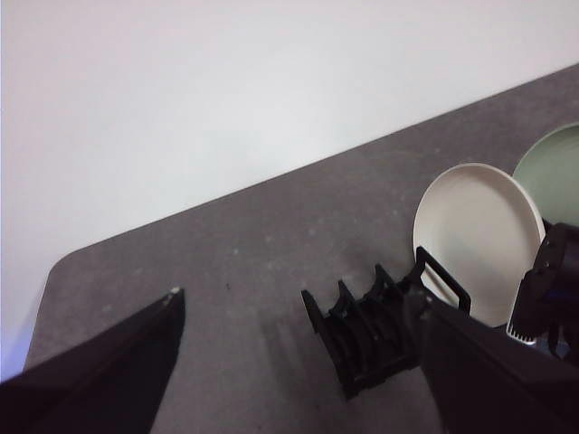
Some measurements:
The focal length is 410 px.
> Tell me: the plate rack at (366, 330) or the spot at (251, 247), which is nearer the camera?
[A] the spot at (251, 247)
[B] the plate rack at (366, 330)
B
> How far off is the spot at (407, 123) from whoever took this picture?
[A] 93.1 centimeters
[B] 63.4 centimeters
A
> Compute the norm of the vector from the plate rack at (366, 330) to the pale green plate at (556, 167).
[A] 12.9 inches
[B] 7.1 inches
A
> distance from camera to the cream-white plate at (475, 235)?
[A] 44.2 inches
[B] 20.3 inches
B
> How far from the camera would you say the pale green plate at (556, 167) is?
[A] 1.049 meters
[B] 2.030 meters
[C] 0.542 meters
C
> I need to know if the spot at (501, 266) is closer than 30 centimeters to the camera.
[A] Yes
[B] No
B
